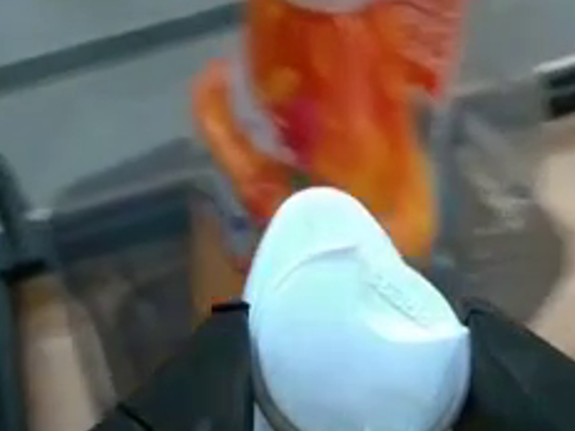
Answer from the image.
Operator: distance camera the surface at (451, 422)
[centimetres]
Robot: Its depth is about 9.5 centimetres.
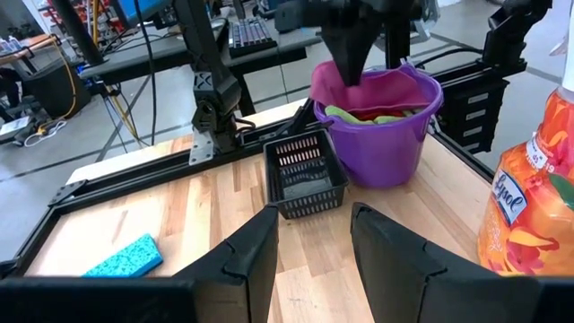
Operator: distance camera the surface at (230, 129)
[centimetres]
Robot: Its depth is about 55.8 centimetres.
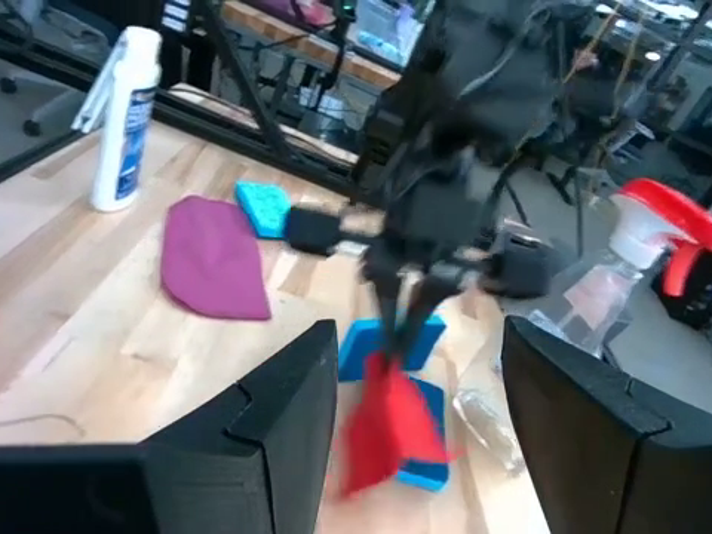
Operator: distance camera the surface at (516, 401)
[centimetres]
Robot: Its depth is about 9.4 centimetres.
